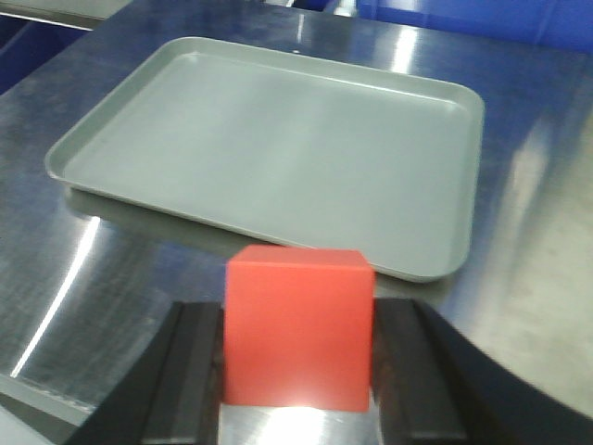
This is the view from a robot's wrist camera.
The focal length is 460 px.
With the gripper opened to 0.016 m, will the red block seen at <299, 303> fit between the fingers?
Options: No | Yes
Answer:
No
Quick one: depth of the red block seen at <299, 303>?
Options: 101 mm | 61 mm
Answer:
101 mm
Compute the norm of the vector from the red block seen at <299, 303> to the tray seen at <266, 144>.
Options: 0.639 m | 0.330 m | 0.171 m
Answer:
0.330 m
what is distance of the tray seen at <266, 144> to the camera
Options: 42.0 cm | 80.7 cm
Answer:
42.0 cm
